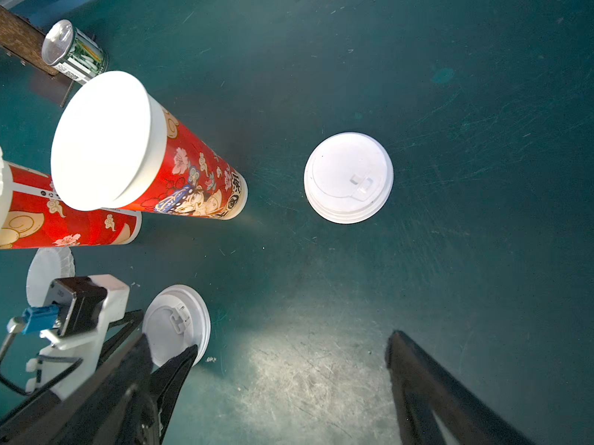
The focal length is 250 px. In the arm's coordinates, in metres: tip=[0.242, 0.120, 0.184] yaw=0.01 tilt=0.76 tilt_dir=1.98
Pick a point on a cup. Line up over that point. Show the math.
Cup: at (127, 160)
Where the gripper would land: (324, 301)
Offset right in the picture: about -0.091 m
Offset up in the picture: about 0.090 m
Picture right, in the arm's axes = (cos(yaw), sin(yaw)) = (cos(0.01), sin(0.01)) = (1.000, 0.010)
Picture up, in the arm's axes = (-sin(yaw), cos(yaw)) = (-0.010, 1.000)
Move = offset right * picture right + offset up * picture up = -0.091 * (1.000, 0.010) + 0.090 * (-0.010, 1.000) = (-0.092, 0.089) m
New position = tip + move = (0.242, 0.120) + (-0.092, 0.089) = (0.150, 0.209) m
Distance to move = sqrt((-0.092)^2 + 0.089^2) = 0.128 m
Lined up before moving (within 0.02 m)? 0.128 >= 0.02, so no
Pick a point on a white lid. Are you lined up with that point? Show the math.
White lid: at (348, 169)
Where the gripper would land: (324, 301)
Offset right in the picture: about 0.032 m
Offset up in the picture: about 0.124 m
Picture right, in the arm's axes = (cos(yaw), sin(yaw)) = (cos(0.01), sin(0.01)) = (1.000, 0.010)
Picture up, in the arm's axes = (-sin(yaw), cos(yaw)) = (-0.010, 1.000)
Move = offset right * picture right + offset up * picture up = 0.032 * (1.000, 0.010) + 0.124 * (-0.010, 1.000) = (0.031, 0.124) m
New position = tip + move = (0.242, 0.120) + (0.031, 0.124) = (0.273, 0.244) m
Distance to move = sqrt(0.031^2 + 0.124^2) = 0.128 m
Lined up (within 0.02 m)? 0.128 >= 0.02, so no
